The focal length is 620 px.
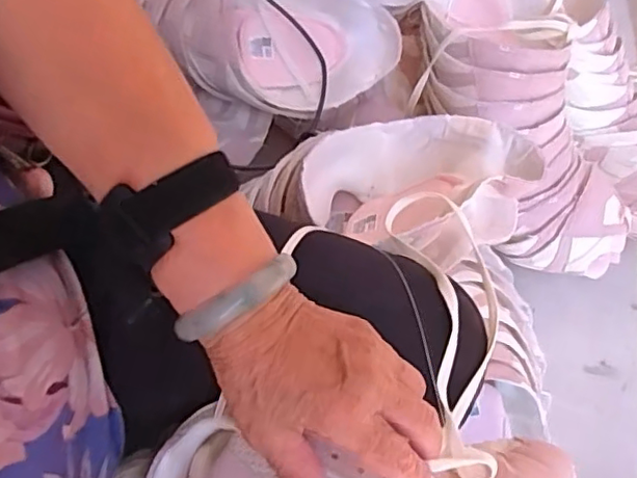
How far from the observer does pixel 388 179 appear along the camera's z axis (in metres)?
0.590

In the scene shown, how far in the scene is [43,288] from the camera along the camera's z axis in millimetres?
324

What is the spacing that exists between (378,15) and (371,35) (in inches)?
0.90

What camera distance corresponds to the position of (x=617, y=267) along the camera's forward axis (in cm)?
75.5

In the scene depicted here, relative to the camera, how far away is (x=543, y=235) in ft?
2.207

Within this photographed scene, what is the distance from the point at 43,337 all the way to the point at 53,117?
10.5 cm

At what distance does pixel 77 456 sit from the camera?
1.156 feet

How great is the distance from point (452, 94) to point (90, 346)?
0.450 m

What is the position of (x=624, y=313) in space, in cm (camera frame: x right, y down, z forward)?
(38.6, 9.3, 74.1)

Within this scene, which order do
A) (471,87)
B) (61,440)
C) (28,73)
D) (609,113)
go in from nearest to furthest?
(28,73), (61,440), (471,87), (609,113)

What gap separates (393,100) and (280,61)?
14.1 cm

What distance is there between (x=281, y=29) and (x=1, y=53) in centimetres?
44.6

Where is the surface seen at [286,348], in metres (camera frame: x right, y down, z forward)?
(-0.014, 0.052, 0.297)

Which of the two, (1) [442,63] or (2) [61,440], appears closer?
(2) [61,440]

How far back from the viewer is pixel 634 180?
690mm

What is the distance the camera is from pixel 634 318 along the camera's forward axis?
73.6 cm

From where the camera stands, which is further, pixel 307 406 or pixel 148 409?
pixel 148 409

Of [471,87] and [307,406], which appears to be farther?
[471,87]

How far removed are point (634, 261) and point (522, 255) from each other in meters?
0.175

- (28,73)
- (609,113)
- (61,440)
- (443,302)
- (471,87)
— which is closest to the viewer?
(28,73)

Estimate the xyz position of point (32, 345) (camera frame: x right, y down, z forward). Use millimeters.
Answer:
(-133, 51, 309)

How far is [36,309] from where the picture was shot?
31.7 centimetres

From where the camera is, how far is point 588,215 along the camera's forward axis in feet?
2.165
